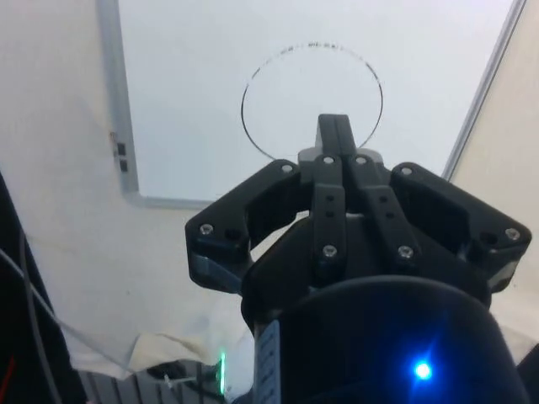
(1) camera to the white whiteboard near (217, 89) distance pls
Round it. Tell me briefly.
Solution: 53 centimeters.
